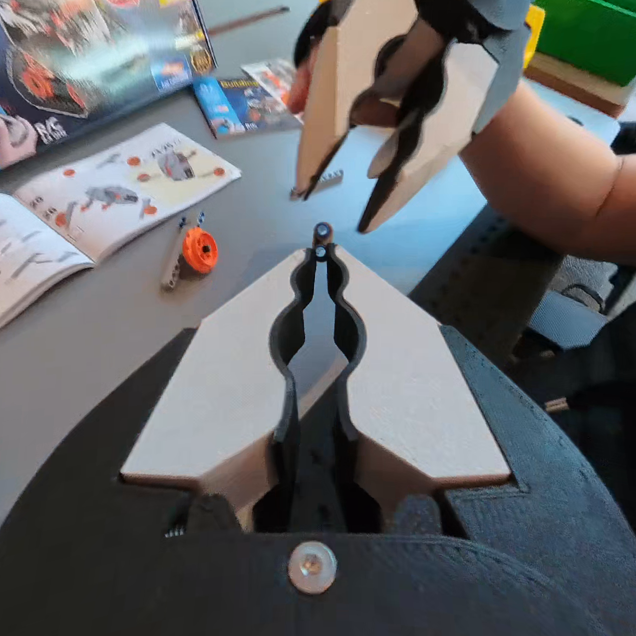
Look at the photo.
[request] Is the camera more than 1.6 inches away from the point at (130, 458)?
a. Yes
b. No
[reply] a. Yes
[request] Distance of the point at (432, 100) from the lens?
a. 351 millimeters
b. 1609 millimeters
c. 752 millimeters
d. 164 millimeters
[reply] d. 164 millimeters
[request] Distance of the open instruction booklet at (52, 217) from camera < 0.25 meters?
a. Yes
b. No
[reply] b. No
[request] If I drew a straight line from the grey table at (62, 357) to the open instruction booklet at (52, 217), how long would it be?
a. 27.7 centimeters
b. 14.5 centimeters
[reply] b. 14.5 centimeters
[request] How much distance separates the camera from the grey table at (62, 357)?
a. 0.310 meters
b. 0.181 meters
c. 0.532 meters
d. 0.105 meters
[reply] a. 0.310 meters
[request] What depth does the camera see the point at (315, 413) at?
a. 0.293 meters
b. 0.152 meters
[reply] a. 0.293 meters
